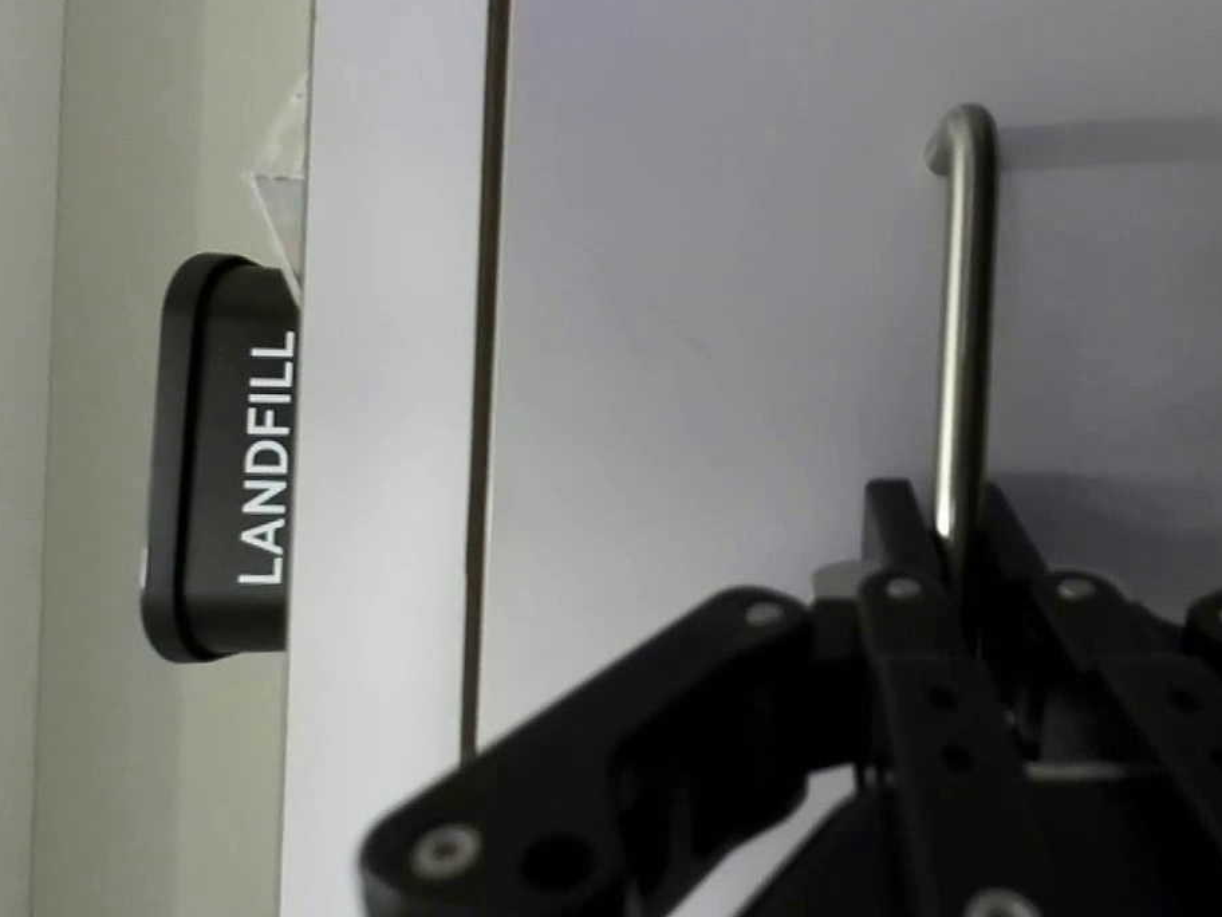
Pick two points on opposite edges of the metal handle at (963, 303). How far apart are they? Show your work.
True size ≈ 6.9 cm
Endpoints: (959, 106), (970, 543)
Size in the image = √((970 - 959)² + (543 - 106)²) = 437 px
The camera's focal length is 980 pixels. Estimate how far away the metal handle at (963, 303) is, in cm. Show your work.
Depth = focal length · true size / size in the image = 980 · 6.9 / 437 = 15.5 cm
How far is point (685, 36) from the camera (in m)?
0.174
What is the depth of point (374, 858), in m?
0.081
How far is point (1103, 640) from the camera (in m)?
0.115
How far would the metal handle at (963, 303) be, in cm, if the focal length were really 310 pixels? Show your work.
Depth = focal length · true size / size in the image = 310 · 6.9 / 437 = 4.9 cm
